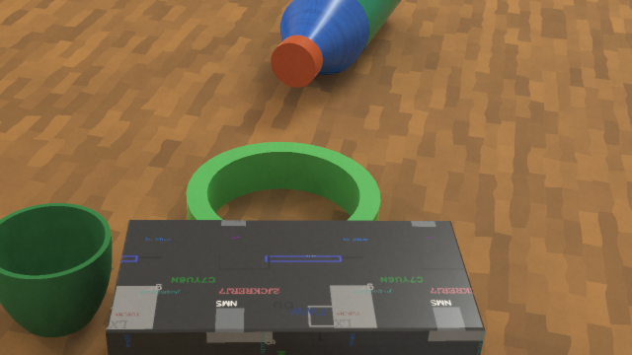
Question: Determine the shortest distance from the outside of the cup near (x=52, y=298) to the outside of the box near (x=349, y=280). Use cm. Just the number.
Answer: 1

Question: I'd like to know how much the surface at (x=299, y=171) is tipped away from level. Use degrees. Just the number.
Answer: 90

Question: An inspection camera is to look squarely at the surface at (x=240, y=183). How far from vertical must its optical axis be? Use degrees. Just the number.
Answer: 90

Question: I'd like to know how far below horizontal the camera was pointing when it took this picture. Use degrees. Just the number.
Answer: 33

